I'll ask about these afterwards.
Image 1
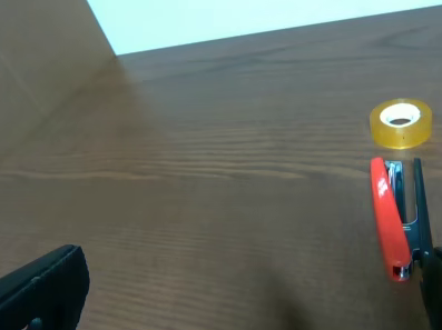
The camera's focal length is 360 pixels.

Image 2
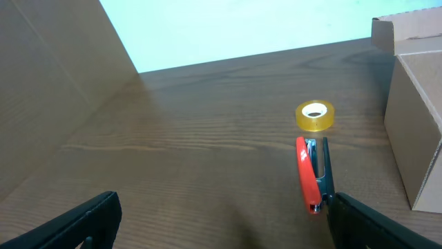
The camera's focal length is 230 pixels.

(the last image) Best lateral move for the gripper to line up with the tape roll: right.
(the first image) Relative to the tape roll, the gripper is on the left.
